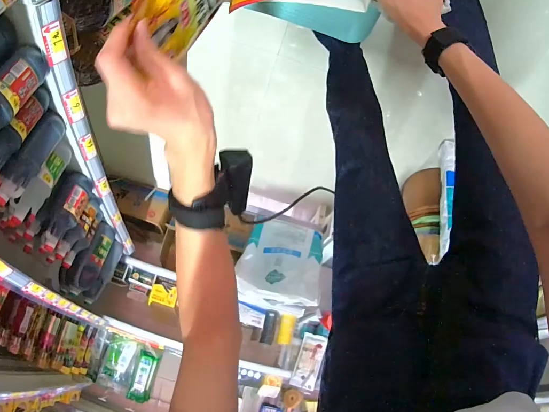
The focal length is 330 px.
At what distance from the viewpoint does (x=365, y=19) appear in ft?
1.447

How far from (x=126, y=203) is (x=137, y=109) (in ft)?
4.779

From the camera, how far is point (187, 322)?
0.337 metres

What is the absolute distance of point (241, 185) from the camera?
1.142 ft

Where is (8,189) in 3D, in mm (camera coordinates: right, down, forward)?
(-528, -31, 492)

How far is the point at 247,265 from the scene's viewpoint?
1401 millimetres

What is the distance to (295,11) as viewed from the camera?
43.8 centimetres

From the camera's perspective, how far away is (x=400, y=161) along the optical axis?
125.3 cm

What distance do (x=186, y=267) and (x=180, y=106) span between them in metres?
0.167

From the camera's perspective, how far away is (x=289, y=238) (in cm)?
143.4

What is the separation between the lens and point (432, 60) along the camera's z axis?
29.5cm

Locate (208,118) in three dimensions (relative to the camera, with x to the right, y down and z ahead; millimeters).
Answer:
(-55, -72, 261)

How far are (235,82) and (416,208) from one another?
90.2 centimetres

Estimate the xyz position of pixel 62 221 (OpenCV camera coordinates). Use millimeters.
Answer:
(-565, 41, 744)

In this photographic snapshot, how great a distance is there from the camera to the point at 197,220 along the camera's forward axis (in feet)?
0.981
